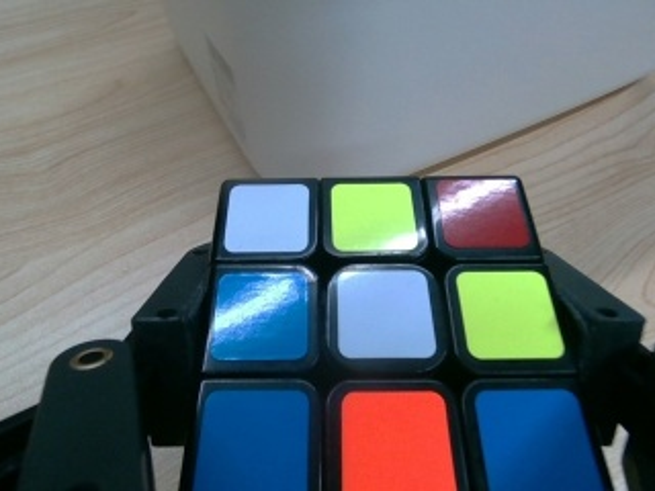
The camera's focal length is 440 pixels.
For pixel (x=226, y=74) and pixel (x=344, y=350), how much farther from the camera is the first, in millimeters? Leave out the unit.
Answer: 81
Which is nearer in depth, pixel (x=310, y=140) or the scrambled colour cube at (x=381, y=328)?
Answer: scrambled colour cube at (x=381, y=328)
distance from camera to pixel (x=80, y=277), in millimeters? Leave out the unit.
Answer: 172
